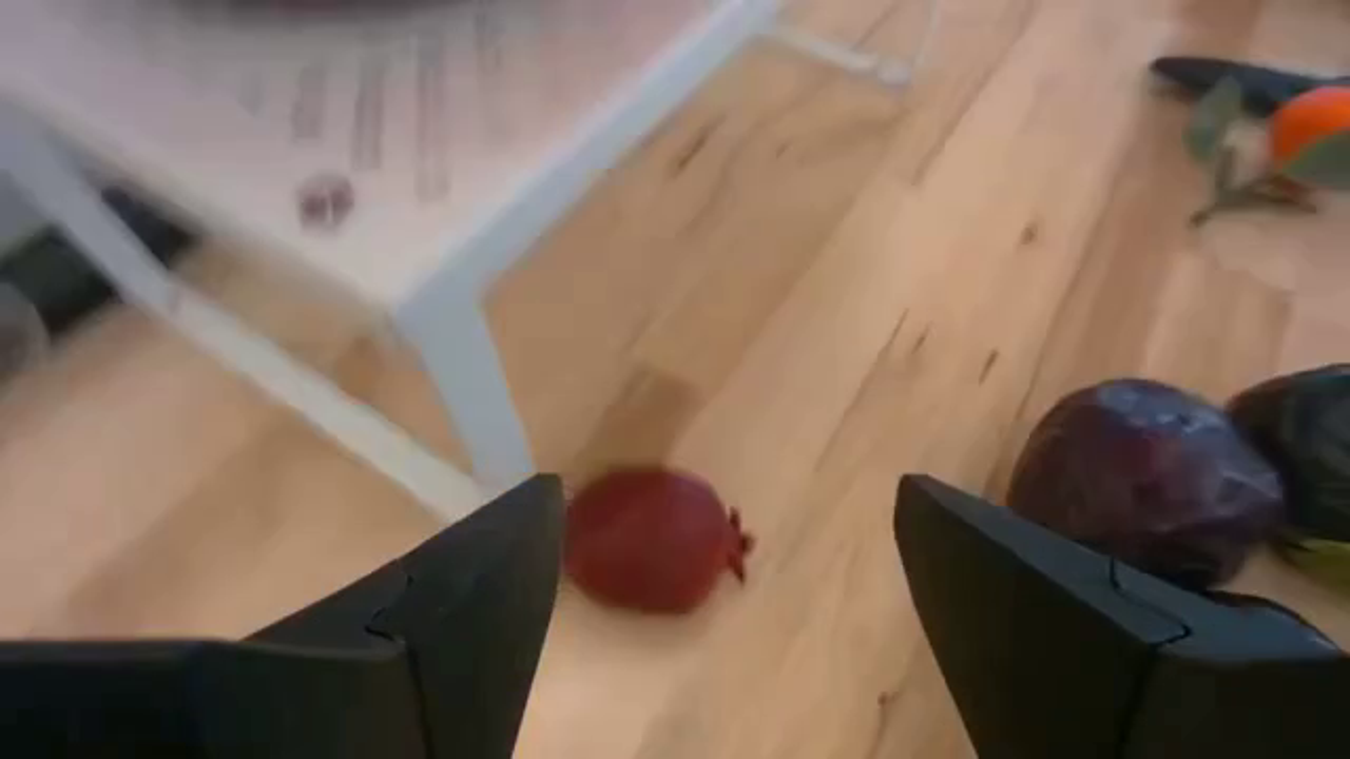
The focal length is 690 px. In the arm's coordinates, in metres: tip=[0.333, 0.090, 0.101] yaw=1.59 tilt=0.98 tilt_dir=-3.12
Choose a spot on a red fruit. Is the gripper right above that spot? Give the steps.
Red fruit: at (654, 545)
Spot straight below the gripper: (718, 667)
Offset right in the image ≈ -0.017 m
Offset up in the image ≈ 0.019 m
Image right, in the arm's axes = (cos(yaw), sin(yaw)) = (cos(1.59), sin(1.59)) = (-0.019, 1.000)
Image up, in the arm's axes = (-sin(yaw), cos(yaw)) = (-1.000, -0.019)
Move = offset right × image right + offset up × image up = -0.017 × (-0.019, 1.000) + 0.019 × (-1.000, -0.019) = (-0.019, -0.017) m
New position = tip + move = (0.333, 0.090) + (-0.019, -0.017) = (0.314, 0.073) m
Length of the move = √((-0.019)² + (-0.017)²) = 0.025 m
Lined up (within 0.02 m)? 0.025 ≥ 0.02, so no
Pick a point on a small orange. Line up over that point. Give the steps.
Small orange: at (1310, 117)
Spot straight below the gripper: (718, 667)
Offset right in the image ≈ 0.257 m
Offset up in the image ≈ 0.210 m
Image right, in the arm's axes = (cos(yaw), sin(yaw)) = (cos(1.59), sin(1.59)) = (-0.019, 1.000)
Image up, in the arm's axes = (-sin(yaw), cos(yaw)) = (-1.000, -0.019)
Move = offset right × image right + offset up × image up = 0.257 × (-0.019, 1.000) + 0.210 × (-1.000, -0.019) = (-0.215, 0.253) m
New position = tip + move = (0.333, 0.090) + (-0.215, 0.253) = (0.118, 0.343) m
Length of the move = √((-0.215)² + 0.253²) = 0.332 m
Lined up before moving (within 0.02 m)? 0.332 ≥ 0.02, so no
